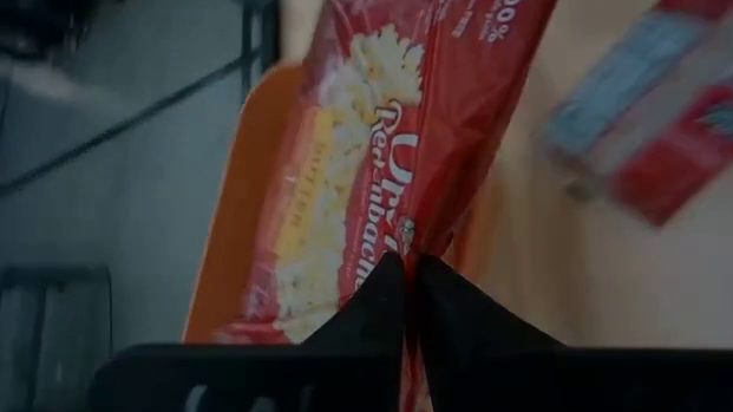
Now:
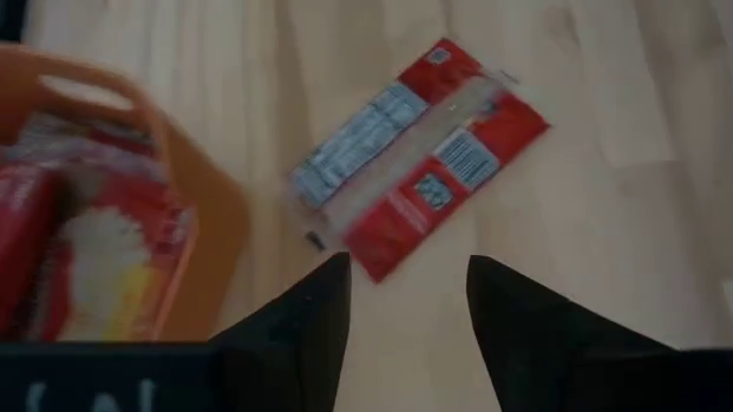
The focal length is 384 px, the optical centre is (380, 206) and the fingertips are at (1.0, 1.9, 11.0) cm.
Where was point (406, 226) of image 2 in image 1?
[690, 164]
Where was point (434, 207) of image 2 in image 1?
[730, 137]
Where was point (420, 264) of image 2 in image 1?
[712, 203]
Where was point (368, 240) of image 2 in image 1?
[642, 184]
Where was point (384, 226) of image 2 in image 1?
[660, 167]
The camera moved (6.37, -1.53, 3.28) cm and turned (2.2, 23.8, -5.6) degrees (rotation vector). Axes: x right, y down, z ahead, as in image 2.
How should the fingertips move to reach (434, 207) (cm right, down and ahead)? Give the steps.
In image 1: (730, 137)
Lens distortion: small
Corrected for the turn = (730, 137) rotated by (-2.2, -23.8, 5.6) degrees = (511, 186)
Disparity in x = 511 - 434 = 77 px
Pixels from centre = 511 - 380 = 131 px
Depth = (focal length * move right - pixels from centre * move ahead) / disparity = (384 * 6.37 - 131 * 3.28) / 77 = (2446.08 - 429.68) / 77 = 2016.4 / 77 = 26.2 cm
Right of the camera = (x - centre x) * depth / focal length = (434 - 380) * 26.2 / 384 = 3.7 cm
Down from the camera = (y - centre y) * depth / focal length = (207 - 206) * 26.2 / 384 = 0.1 cm
From the fingertips = (right, down, depth) - fingertips = (3.7, 0.1, 26.2) - (1.0, 1.9, 11.0) = (2.7, -1.8, 15.2) cm
Between the fingers? no
